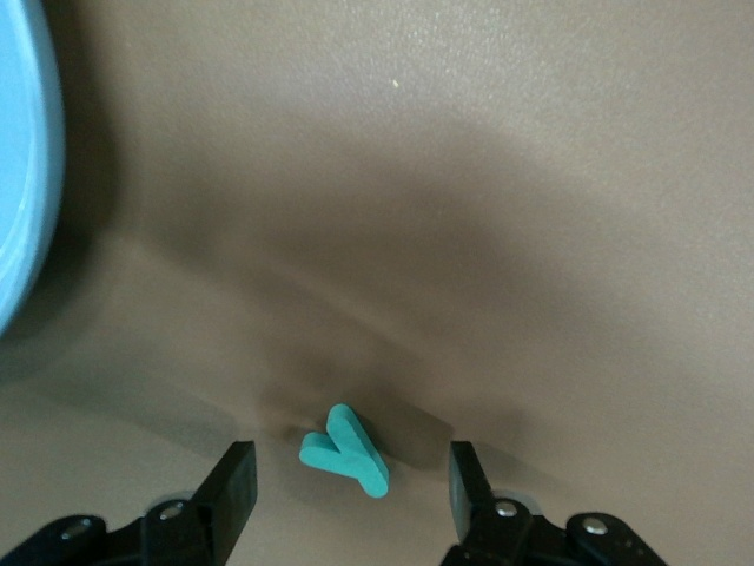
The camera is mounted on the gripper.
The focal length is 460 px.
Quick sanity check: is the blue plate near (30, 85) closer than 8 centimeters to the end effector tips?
No

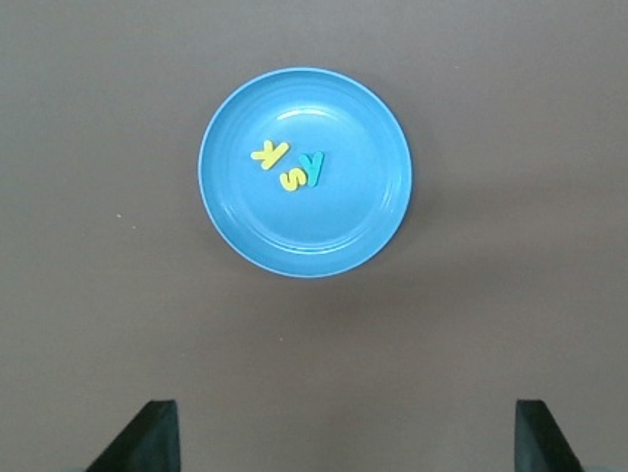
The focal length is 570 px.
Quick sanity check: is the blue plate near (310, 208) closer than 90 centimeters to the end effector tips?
Yes

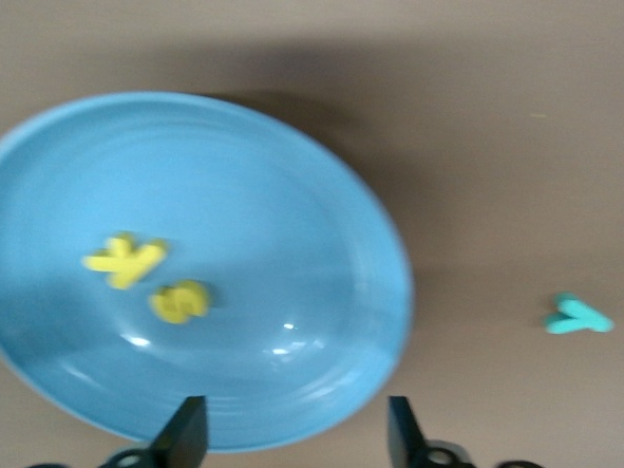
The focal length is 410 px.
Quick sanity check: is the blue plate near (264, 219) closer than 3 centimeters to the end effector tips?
No

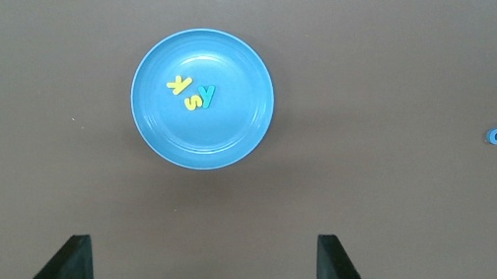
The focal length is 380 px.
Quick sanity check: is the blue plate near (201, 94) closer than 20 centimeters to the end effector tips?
No

